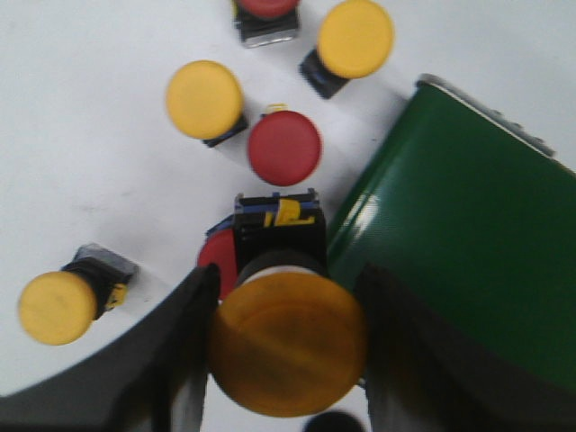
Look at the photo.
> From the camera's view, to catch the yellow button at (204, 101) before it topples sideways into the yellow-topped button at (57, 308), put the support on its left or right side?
Left.
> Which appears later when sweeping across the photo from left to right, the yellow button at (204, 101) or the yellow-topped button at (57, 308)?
The yellow button.
